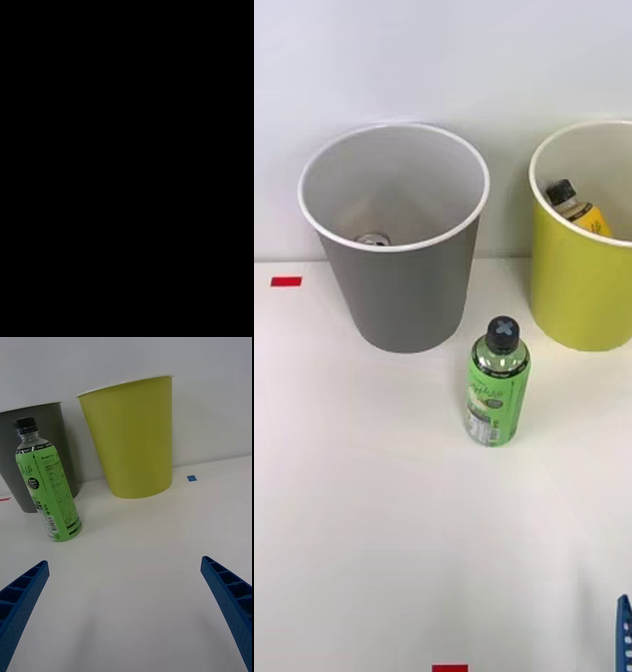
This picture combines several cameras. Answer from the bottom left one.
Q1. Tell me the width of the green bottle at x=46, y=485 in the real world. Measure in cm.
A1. approximately 6.2 centimetres

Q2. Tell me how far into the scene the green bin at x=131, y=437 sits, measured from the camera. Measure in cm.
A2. approximately 40.1 centimetres

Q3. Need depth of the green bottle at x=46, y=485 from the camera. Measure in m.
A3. approximately 0.316 metres

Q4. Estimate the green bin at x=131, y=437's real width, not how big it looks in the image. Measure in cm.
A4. approximately 17.0 centimetres

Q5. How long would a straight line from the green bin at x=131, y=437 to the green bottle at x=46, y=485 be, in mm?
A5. approximately 189 millimetres

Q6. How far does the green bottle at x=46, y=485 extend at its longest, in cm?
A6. approximately 20.5 centimetres

